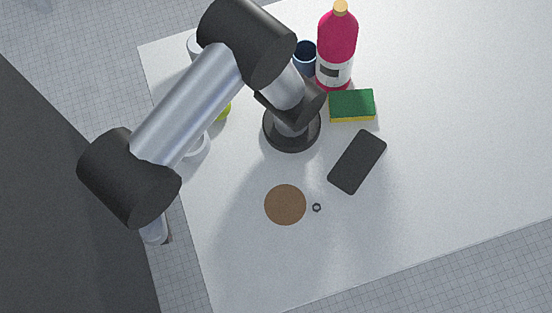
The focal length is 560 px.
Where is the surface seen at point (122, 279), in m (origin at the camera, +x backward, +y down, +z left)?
(-1.722, 0.381, 0.479)

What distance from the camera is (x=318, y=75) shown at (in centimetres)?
134.1

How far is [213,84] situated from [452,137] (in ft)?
2.396

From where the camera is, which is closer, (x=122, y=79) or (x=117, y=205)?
(x=117, y=205)

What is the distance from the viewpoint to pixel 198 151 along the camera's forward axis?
1.302 meters

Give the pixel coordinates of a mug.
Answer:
(305, 55)

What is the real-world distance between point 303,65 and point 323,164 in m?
0.244

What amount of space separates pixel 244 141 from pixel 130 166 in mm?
580

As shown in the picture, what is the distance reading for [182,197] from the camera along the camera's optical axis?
1316 millimetres

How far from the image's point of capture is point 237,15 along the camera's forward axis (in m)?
0.823

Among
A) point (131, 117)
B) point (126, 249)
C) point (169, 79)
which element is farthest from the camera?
point (131, 117)

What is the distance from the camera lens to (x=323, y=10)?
4.832 feet

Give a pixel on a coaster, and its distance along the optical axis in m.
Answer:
(285,204), 1.295 m

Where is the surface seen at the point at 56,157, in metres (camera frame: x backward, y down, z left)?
(-1.479, 0.002, 0.588)

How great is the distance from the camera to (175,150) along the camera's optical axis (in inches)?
32.46

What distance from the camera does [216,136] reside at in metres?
1.366

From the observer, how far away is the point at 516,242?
2133mm

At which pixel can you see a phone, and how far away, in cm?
[356,162], 131.8 cm

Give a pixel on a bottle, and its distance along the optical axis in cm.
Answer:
(335,47), 118.0 cm

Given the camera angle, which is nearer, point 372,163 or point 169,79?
point 372,163

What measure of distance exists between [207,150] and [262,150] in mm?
133
